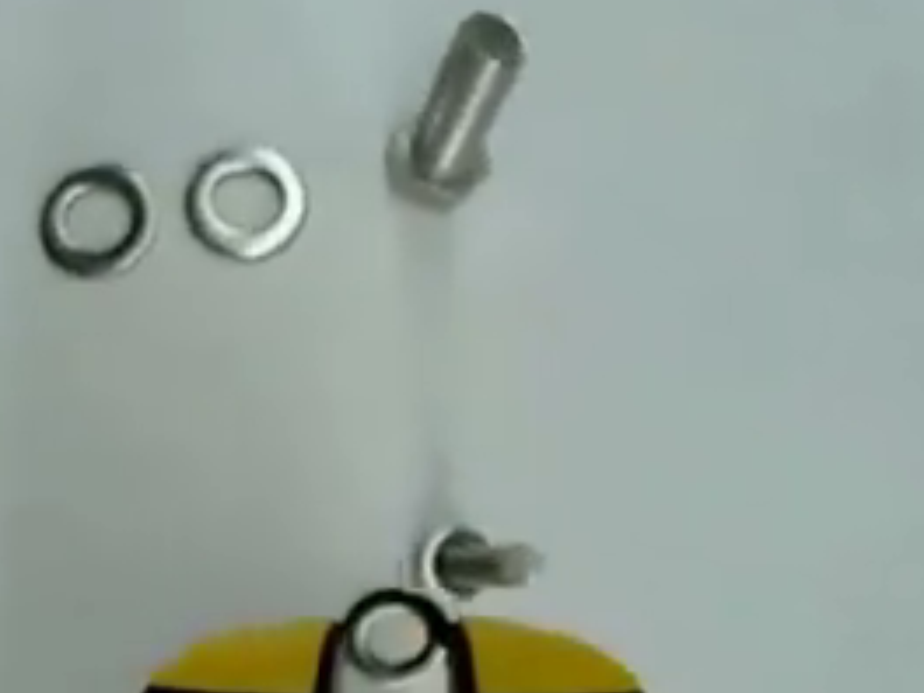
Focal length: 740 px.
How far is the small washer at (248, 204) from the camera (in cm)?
22.4
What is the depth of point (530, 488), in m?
0.204
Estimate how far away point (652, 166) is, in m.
0.248
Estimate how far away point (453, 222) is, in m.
0.228
